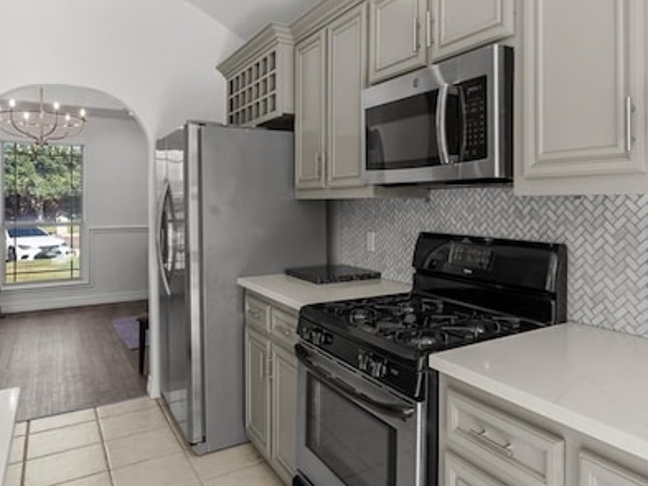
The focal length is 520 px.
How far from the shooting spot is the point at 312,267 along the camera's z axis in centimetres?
309

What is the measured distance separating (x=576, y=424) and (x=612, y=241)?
2.69ft

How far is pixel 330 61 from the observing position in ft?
8.26

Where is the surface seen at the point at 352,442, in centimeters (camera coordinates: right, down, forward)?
(10, 68, 179)

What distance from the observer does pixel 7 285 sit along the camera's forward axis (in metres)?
6.90

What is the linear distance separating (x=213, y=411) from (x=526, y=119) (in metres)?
2.27

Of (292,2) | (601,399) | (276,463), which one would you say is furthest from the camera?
(292,2)

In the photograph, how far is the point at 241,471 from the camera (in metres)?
2.72

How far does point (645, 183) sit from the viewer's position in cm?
119

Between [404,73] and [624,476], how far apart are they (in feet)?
5.08

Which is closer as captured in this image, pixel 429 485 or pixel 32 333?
pixel 429 485

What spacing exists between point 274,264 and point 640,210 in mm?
1990

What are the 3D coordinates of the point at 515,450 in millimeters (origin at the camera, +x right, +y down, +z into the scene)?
(451, 486, 1191)

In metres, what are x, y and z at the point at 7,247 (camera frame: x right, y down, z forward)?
(-3.93, 0.05, 6.97)

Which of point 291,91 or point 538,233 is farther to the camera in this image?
point 291,91

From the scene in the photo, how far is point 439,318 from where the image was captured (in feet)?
6.06

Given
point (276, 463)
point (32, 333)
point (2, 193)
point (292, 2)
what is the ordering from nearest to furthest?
point (276, 463)
point (292, 2)
point (32, 333)
point (2, 193)

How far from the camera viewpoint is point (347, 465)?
182 centimetres

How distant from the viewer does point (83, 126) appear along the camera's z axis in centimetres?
696

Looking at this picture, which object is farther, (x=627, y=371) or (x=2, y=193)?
(x=2, y=193)

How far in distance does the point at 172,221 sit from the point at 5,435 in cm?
205

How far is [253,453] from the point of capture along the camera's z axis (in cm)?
291

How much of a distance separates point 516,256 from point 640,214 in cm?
46
